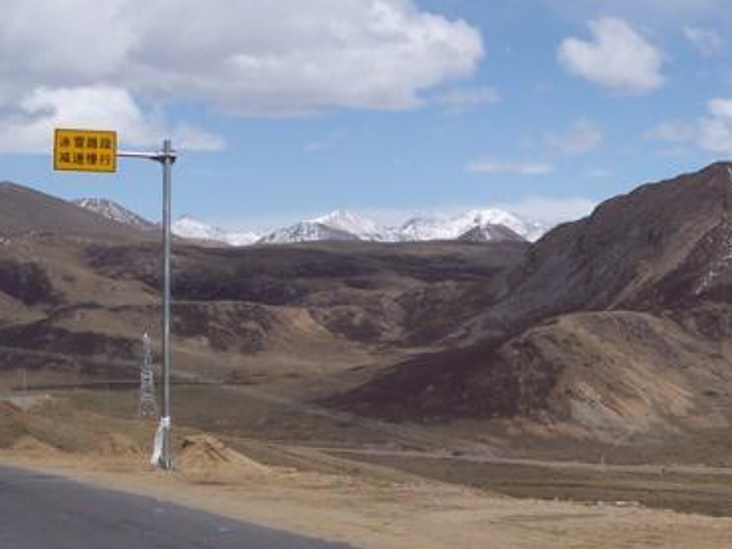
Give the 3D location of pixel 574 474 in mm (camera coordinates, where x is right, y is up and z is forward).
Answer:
(9775, -9395, 72514)

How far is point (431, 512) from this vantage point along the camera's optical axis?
74.5 feet

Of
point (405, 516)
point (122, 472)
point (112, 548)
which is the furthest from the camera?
point (122, 472)

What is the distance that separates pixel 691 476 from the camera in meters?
72.1

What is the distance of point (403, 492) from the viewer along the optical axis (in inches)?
1045

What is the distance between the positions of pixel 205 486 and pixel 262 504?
452 cm

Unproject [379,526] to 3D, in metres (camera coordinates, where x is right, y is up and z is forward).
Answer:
(0.19, -3.22, 19.96)

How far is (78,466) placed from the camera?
35448mm

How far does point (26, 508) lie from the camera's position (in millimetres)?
22213

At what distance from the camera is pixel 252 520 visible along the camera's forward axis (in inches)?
811

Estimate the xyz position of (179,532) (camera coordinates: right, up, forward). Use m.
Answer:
(-2.20, -3.06, 18.68)

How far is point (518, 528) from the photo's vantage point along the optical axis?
2028cm

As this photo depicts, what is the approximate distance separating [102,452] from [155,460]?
25941 millimetres

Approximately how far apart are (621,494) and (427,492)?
111ft

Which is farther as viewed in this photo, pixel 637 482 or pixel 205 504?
pixel 637 482

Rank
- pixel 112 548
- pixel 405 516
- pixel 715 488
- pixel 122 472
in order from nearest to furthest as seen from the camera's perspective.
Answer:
pixel 112 548 < pixel 405 516 < pixel 122 472 < pixel 715 488

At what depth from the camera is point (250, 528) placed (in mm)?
19328

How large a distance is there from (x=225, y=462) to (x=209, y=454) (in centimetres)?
248

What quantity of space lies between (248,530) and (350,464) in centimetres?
4615

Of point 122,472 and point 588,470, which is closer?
point 122,472

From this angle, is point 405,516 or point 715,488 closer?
point 405,516

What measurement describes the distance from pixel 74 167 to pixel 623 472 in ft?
161

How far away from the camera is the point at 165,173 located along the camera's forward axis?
33.5 metres
